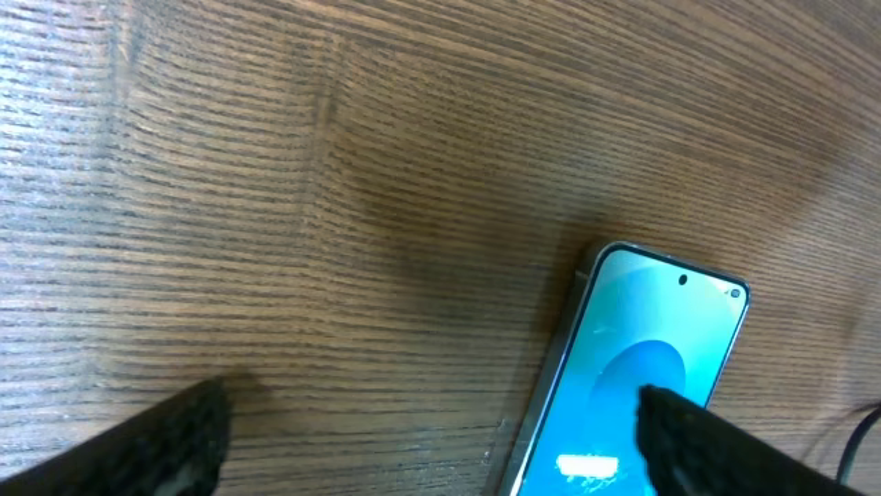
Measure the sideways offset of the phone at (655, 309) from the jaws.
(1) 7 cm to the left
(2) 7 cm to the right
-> (2) 7 cm to the right
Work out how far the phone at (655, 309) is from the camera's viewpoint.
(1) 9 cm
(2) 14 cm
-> (2) 14 cm
